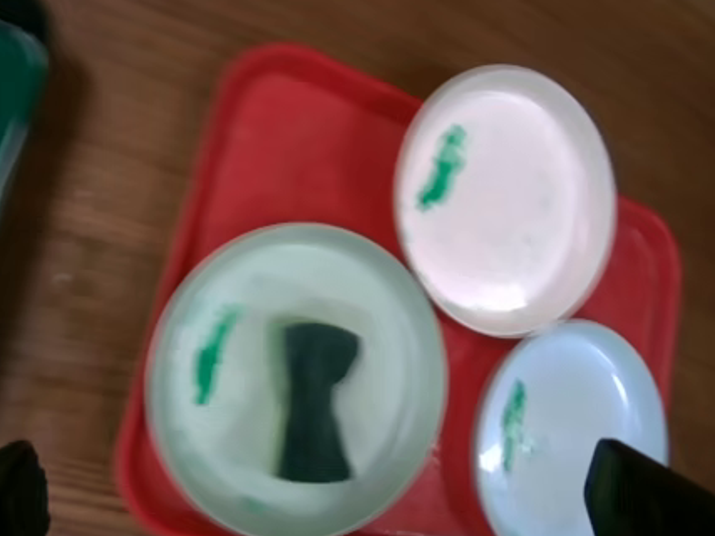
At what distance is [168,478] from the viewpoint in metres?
0.29

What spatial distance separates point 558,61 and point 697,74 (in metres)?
0.18

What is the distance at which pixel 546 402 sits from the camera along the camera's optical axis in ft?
1.37

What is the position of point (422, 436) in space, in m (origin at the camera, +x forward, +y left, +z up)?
(0.356, -0.042, -0.110)

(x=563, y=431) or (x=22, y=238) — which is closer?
(x=22, y=238)

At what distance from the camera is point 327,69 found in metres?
0.35

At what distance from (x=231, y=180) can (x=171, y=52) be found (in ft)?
0.28

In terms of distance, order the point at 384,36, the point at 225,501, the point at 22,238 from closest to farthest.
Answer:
the point at 22,238 → the point at 225,501 → the point at 384,36

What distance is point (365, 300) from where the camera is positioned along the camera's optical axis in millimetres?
359

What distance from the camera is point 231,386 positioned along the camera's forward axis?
0.32 m

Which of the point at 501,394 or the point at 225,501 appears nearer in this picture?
the point at 225,501

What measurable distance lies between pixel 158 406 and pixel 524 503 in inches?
10.75

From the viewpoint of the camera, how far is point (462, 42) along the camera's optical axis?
420mm

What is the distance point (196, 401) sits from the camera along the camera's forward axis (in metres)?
0.31

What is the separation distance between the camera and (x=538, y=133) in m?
0.41

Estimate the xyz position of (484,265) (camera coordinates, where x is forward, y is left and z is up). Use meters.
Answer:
(0.404, -0.092, 0.002)

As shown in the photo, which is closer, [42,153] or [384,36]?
[42,153]

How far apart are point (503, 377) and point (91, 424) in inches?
10.67

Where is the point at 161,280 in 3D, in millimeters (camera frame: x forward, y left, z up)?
(305, 113, -7)

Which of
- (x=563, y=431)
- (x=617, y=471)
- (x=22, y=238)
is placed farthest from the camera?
(x=563, y=431)

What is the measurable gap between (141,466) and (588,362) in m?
0.34

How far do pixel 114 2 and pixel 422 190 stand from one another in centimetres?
22.2

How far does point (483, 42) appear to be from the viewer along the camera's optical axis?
42.9cm
